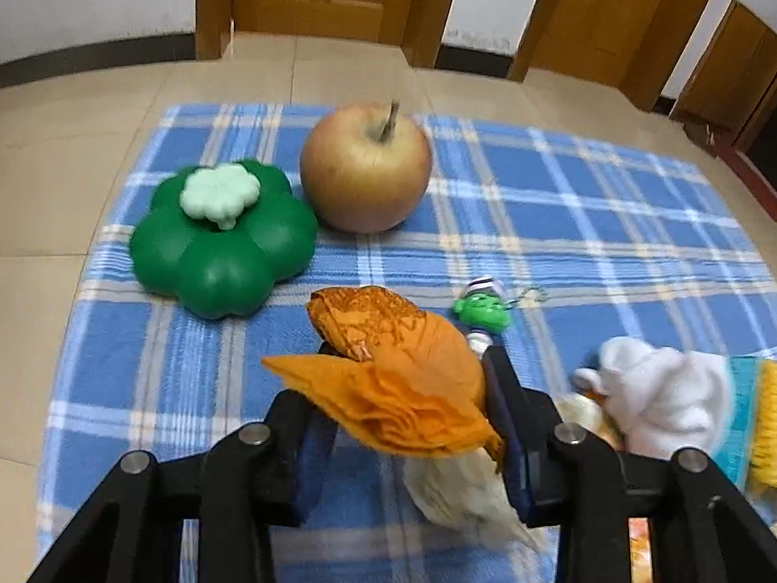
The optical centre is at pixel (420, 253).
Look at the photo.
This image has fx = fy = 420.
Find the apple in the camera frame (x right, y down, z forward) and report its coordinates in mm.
-25, -39, 192
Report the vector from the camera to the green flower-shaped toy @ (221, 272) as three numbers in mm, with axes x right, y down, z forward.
-85, 11, 165
